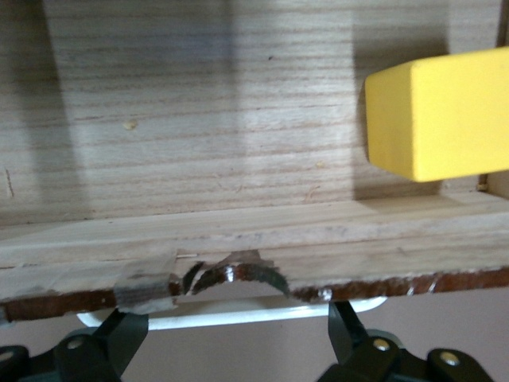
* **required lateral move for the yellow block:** right
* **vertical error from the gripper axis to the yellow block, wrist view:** up: 9.9 centimetres
